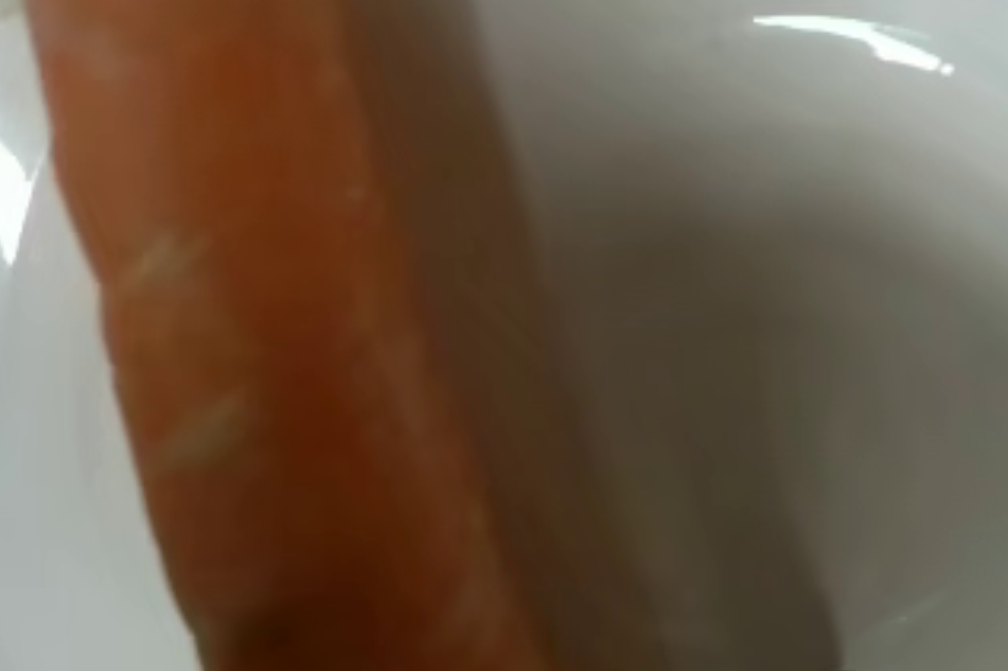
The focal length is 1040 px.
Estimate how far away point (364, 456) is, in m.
0.07
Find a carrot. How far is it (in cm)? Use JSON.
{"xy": [376, 666], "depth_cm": 7.5}
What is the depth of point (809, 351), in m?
0.09
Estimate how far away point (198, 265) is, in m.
0.07
